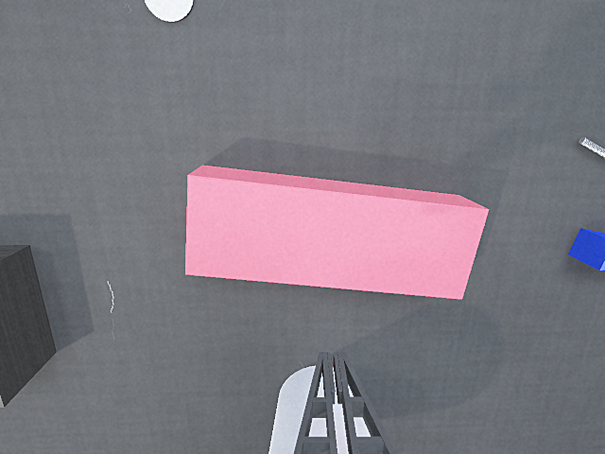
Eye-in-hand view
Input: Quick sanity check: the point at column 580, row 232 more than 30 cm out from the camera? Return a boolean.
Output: false
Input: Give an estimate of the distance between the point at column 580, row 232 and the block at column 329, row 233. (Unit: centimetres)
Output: 16.6 cm
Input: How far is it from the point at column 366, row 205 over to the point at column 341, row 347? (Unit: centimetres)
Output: 11.5 cm
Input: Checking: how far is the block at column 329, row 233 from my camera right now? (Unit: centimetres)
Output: 17.9 cm
